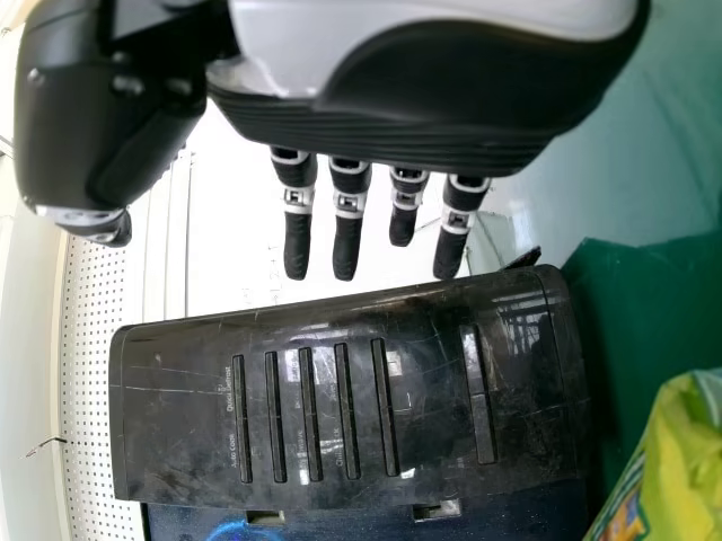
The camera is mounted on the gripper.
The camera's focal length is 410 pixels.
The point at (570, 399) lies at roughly 18.7cm from the camera.
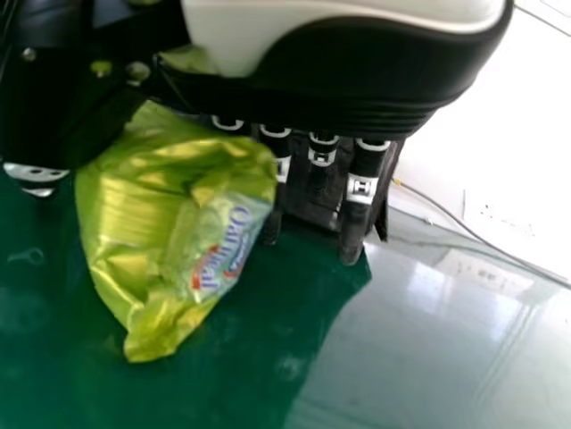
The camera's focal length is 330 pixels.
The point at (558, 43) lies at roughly 93.3cm from the camera.
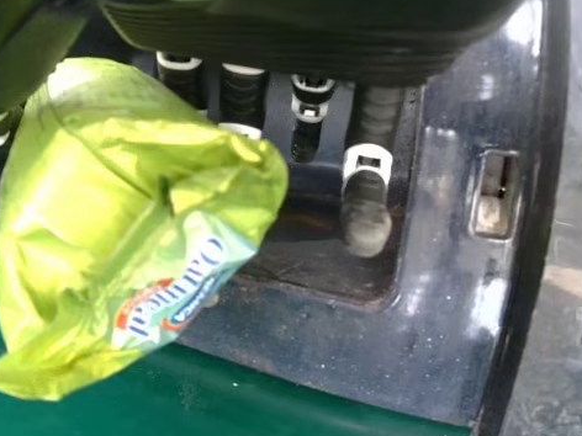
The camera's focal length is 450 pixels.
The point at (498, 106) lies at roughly 13.4cm from the camera.
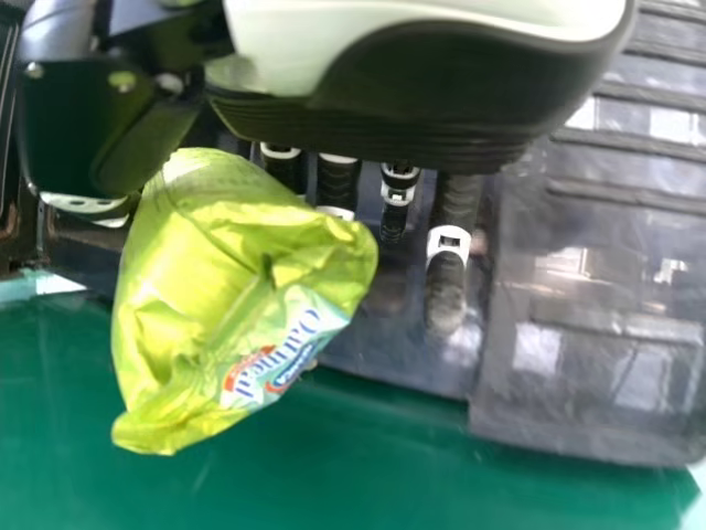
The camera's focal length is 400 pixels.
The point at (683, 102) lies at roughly 11.9cm from the camera.
